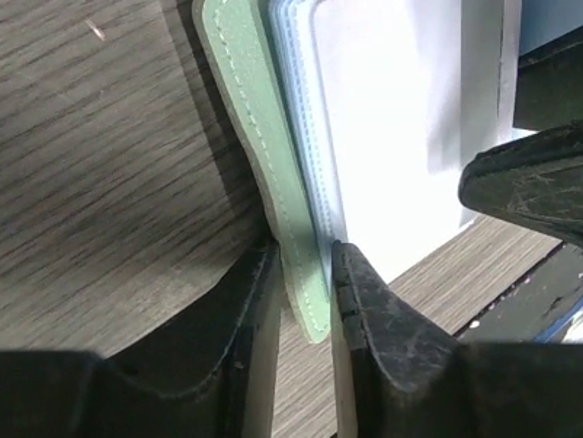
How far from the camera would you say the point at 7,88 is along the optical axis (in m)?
0.096

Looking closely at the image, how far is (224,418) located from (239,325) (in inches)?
1.03

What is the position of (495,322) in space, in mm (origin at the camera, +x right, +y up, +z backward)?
(86, -43, -266)

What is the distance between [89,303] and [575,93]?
124 mm

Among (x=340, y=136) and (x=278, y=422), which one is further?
(x=278, y=422)

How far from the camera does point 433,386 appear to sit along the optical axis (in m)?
0.042

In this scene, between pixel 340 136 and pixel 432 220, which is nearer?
pixel 340 136

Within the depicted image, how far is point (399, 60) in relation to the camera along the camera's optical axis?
13.0 centimetres

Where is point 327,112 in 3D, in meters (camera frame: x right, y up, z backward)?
(0.007, 0.022, -0.126)

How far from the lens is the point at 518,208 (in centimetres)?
14.3

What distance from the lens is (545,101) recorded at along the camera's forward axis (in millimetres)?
158

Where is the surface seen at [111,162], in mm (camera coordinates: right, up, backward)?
(-32, 10, -114)

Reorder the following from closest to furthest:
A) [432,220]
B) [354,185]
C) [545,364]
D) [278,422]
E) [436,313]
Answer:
[545,364] < [354,185] < [432,220] < [278,422] < [436,313]

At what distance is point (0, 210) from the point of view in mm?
107

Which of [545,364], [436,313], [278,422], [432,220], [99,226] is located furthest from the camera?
[436,313]

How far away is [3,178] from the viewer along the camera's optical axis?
0.104 metres

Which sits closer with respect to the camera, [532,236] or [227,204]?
[227,204]

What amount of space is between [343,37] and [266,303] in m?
0.052

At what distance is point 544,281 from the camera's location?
0.274 metres

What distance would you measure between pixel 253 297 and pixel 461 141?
8.0cm

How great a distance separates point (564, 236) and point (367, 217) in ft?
0.152

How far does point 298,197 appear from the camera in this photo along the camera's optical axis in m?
0.138
